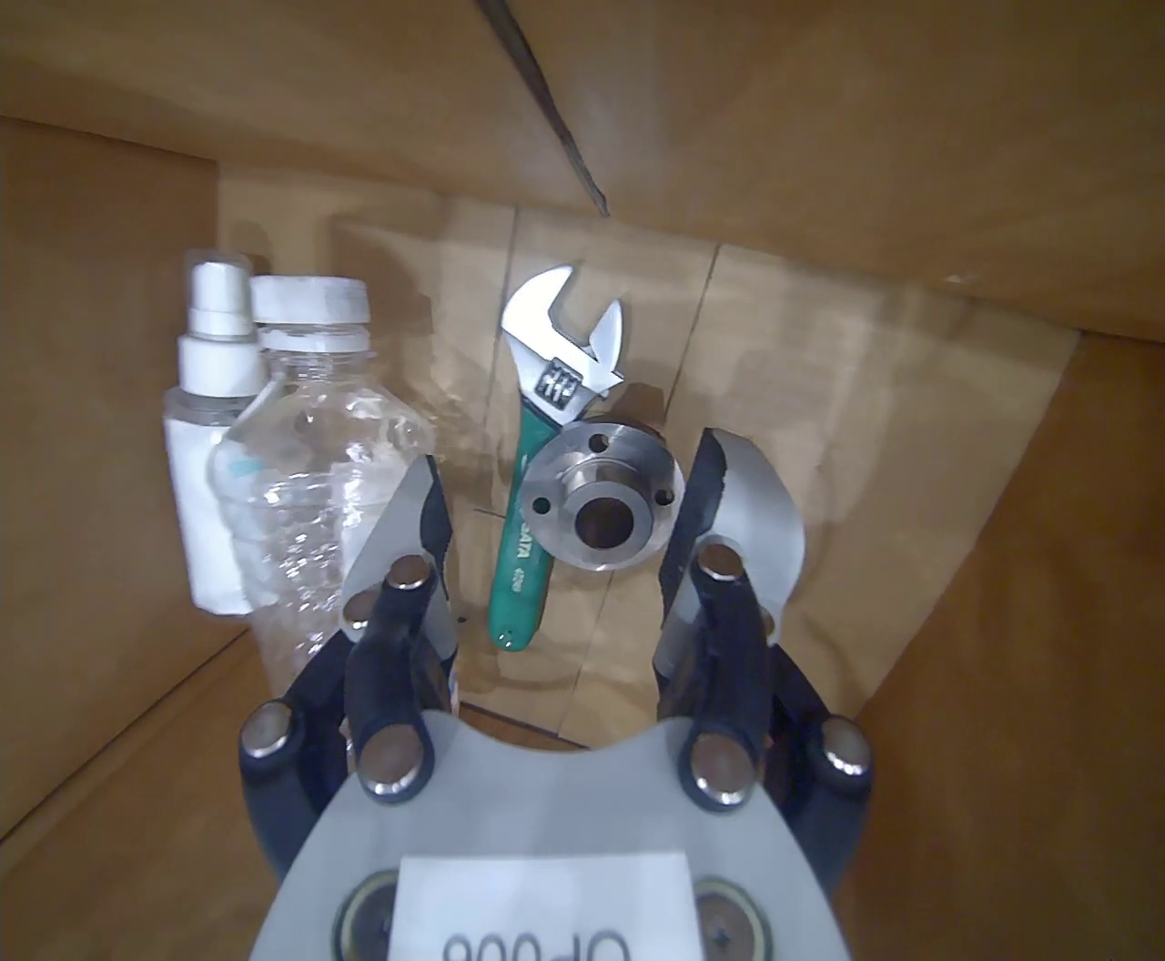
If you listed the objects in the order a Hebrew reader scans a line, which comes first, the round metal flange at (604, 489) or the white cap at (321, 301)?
the round metal flange
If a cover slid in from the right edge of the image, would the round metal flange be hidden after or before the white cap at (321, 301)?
before
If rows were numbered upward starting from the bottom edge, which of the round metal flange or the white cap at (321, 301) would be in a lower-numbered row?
the round metal flange
